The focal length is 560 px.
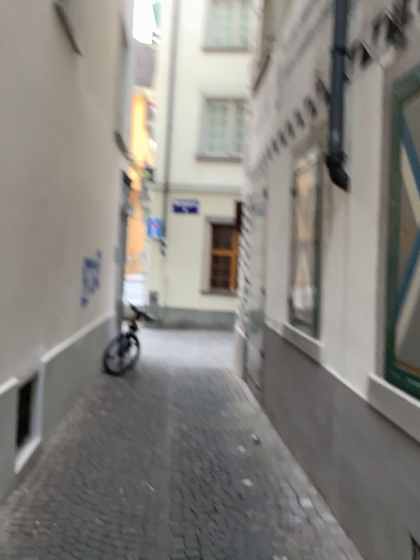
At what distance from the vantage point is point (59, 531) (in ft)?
10.5

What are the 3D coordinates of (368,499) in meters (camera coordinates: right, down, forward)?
(0.84, 1.16, 2.99)

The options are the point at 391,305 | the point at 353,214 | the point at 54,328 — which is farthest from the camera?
the point at 54,328

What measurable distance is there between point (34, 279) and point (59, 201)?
3.44ft

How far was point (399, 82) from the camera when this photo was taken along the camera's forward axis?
265cm

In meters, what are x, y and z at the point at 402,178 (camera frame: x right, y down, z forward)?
(0.90, -0.48, 2.62)

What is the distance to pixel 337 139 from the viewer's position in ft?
11.5

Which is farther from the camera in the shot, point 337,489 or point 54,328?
point 54,328

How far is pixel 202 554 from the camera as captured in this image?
307 cm

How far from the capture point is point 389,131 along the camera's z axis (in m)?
2.74

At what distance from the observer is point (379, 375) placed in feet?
9.68

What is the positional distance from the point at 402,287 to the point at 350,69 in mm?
1535

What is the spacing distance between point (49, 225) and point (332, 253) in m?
2.26

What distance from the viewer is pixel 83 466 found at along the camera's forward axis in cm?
419

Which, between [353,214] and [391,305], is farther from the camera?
[353,214]

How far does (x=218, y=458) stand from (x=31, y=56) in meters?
3.34

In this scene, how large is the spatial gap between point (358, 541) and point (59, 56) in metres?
4.21

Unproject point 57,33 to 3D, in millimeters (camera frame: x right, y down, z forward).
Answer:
(-1247, -2016, 4535)

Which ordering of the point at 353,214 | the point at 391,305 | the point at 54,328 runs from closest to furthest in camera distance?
the point at 391,305 < the point at 353,214 < the point at 54,328

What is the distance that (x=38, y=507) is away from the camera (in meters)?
3.44

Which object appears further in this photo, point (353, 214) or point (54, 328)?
point (54, 328)

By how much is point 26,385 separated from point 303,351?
2147 mm

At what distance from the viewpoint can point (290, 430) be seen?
4.88 meters
